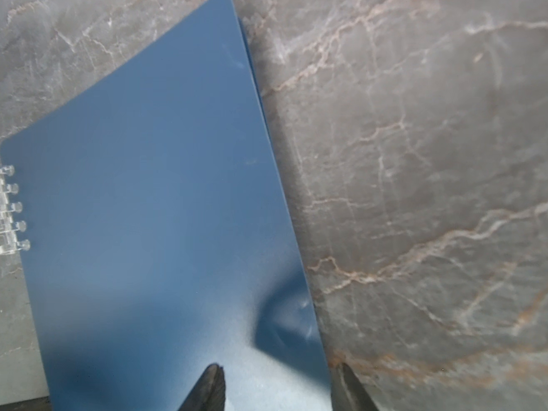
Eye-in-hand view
The navy notebook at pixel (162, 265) — how far ahead of the fingertips along the approach axis in centimeters?
3.6 centimetres.
Operator question: is the navy notebook to the gripper's left in this view?
Yes.
How far should the fingers shift up or down, in the wrist frame, to be in line with the navy notebook in centimeters?
Up 1.8 centimetres.
